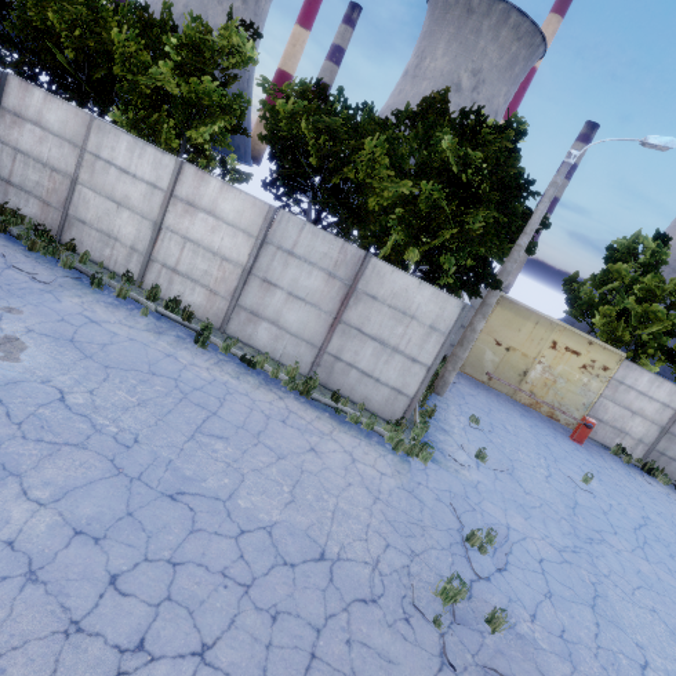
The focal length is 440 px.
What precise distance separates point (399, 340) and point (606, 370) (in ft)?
39.6

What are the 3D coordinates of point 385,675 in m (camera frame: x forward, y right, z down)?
(5.54, 0.59, 4.06)

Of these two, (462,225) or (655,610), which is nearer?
(655,610)

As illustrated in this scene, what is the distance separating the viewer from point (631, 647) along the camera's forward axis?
7914mm

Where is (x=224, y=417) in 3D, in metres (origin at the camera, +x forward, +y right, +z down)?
(8.84, -2.21, 1.53)

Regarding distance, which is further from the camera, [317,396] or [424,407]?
[424,407]

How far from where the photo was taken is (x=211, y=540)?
6196 mm

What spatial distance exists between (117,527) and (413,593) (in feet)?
14.0

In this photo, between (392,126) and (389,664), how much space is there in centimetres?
1578

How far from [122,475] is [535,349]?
16917 mm

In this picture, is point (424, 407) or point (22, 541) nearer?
point (22, 541)

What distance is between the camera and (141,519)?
237 inches

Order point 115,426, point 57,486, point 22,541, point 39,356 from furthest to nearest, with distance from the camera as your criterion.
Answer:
point 39,356 → point 115,426 → point 57,486 → point 22,541

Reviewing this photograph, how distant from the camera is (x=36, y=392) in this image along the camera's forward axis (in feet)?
23.8

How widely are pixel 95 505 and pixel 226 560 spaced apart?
71.8 inches

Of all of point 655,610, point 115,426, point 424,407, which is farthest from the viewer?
point 424,407

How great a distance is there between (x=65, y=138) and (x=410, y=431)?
1232 cm

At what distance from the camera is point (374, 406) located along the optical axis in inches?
465

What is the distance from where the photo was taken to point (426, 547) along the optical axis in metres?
7.98

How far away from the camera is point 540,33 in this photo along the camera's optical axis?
242 feet

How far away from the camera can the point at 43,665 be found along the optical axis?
167 inches

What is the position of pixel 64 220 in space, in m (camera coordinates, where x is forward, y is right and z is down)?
(12.64, -7.70, -3.36)

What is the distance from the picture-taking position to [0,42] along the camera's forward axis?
1791cm
